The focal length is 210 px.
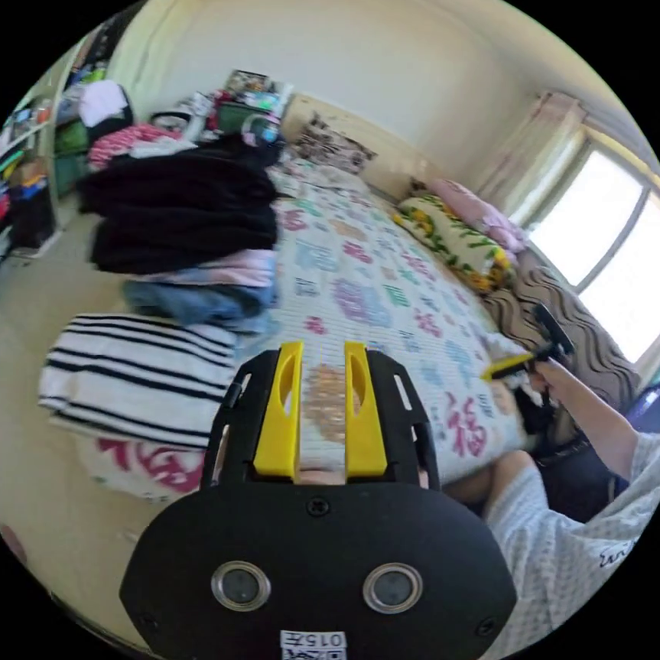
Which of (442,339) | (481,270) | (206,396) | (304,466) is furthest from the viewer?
(481,270)

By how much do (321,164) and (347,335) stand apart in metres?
1.26

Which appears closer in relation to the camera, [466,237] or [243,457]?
[243,457]

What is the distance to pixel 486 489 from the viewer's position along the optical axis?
1.260 ft

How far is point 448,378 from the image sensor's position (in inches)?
17.48

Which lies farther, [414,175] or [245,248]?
[414,175]

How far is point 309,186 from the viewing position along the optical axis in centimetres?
88.1

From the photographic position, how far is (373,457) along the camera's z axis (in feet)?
0.20

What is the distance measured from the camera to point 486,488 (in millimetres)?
385

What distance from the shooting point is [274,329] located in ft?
1.08

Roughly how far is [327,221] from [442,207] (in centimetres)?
87.5

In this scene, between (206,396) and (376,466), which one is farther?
(206,396)

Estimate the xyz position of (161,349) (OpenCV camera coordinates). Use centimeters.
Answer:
(-17.4, 1.8, 18.0)

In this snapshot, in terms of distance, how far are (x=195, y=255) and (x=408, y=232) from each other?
1.16 m

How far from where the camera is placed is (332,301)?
1.387 ft

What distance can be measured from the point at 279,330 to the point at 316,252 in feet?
0.89

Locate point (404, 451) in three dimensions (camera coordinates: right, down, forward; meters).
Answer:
(0.026, 0.041, 0.063)

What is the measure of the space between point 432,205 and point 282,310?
4.103 feet

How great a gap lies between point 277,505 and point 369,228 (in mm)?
919

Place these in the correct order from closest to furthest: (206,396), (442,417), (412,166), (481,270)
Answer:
(206,396) → (442,417) → (481,270) → (412,166)

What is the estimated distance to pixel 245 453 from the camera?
0.06m

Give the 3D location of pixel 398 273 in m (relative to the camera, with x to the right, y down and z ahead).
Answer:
(0.220, -0.181, 0.652)

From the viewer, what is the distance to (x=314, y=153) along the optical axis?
105.2cm
